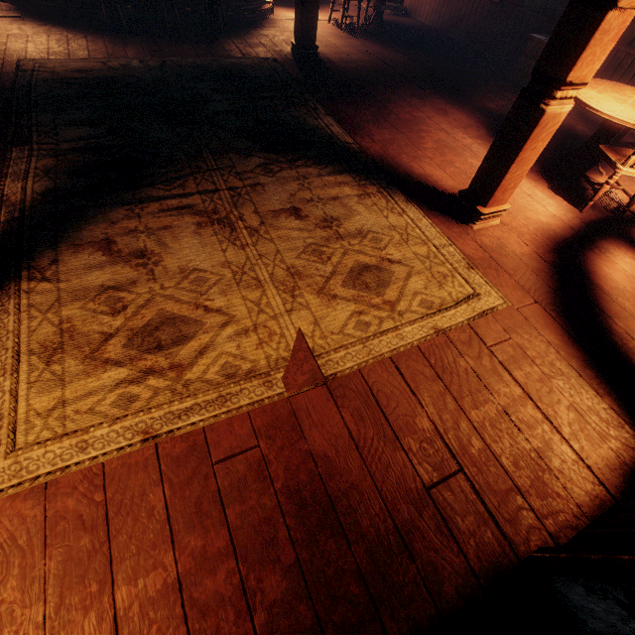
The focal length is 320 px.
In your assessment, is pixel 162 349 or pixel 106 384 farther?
pixel 162 349

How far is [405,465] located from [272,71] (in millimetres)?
5640

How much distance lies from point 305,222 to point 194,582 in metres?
2.51

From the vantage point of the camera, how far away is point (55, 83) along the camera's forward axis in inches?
150

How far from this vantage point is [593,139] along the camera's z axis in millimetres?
3848

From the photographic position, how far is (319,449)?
1760mm

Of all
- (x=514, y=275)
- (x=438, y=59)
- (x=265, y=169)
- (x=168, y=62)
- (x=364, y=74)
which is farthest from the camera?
(x=438, y=59)

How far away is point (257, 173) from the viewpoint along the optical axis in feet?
10.5

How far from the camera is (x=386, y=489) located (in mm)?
1683

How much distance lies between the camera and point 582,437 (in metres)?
1.99

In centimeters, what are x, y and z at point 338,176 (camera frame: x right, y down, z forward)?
(22, -149, 334)

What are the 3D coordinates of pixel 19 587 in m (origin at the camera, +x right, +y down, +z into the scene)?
(-1.23, 1.11, 1.31)

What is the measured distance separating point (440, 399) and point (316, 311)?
1.01 m

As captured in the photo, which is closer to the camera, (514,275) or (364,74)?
(514,275)

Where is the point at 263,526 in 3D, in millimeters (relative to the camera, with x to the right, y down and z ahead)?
(-260, 1003, 1525)

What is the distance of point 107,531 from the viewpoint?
1.45 m

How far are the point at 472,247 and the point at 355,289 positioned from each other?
52.8 inches

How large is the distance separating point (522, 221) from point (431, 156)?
138 cm

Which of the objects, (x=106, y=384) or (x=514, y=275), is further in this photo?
(x=514, y=275)

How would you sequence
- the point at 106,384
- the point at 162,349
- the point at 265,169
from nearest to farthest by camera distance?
the point at 106,384 → the point at 162,349 → the point at 265,169

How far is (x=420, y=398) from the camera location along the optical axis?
201 cm

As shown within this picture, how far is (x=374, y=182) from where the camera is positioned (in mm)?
3365

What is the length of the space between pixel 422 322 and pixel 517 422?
0.86 meters
